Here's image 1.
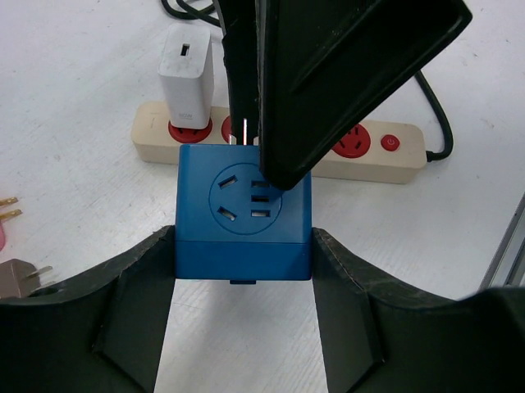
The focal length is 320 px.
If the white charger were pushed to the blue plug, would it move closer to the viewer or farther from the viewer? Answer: Closer
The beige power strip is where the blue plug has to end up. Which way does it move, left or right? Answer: Right
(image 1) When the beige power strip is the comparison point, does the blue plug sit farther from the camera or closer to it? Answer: Closer
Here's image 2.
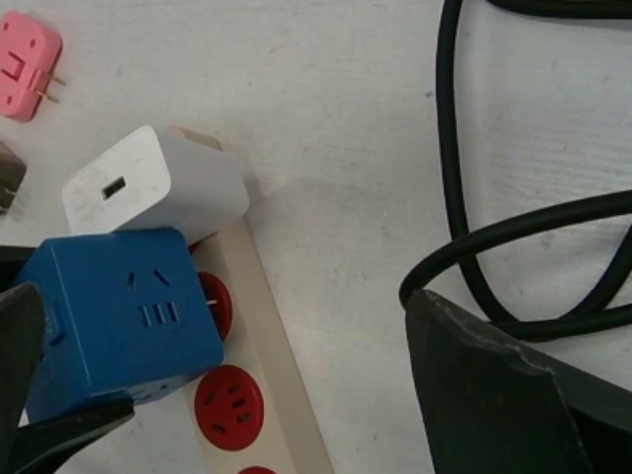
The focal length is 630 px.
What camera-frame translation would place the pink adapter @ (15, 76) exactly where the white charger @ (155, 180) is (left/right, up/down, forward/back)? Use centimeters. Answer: 11.9 centimeters right, 8.4 centimeters down and 17.7 centimeters back
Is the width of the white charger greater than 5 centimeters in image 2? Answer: Nope
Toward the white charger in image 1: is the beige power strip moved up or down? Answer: Up
